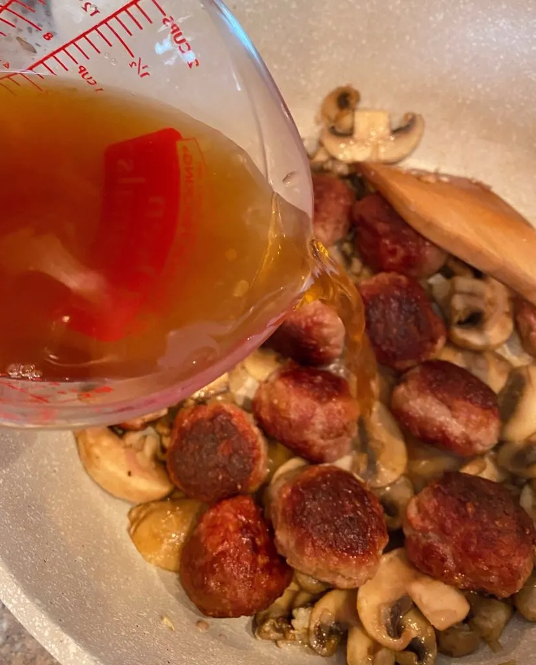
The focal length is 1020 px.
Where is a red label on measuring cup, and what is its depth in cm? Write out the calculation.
Position in the image: (135, 228)
Edges: (103, 340), (165, 129)
Size in pixels = sqrt((165 - 103)^2 + (340 - 129)^2) = 220 px
Real size ≈ 5.1 cm
Distance from the camera = focal length * real size / size in pixels = 1020 * 5.1 / 220 = 23.6 cm
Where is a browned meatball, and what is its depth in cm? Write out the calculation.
Position in the image: (329, 525)
Edges: (286, 474), (371, 577)
Size in pixels = sqrt((371 - 286)^2 + (577 - 474)^2) = 134 px
Real size ≈ 3.5 cm
Distance from the camera = focal length * real size / size in pixels = 1020 * 3.5 / 134 = 26.6 cm
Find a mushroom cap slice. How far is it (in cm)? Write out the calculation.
Position in the image: (417, 589)
Edges: (357, 598), (468, 603)
Size in pixels = sqrt((468 - 357)^2 + (603 - 598)^2) = 111 px
Real size ≈ 3.0 cm
Distance from the camera = focal length * real size / size in pixels = 1020 * 3.0 / 111 = 27.6 cm
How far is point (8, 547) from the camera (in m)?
0.25
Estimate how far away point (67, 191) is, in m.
0.24
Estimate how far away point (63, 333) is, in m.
0.23
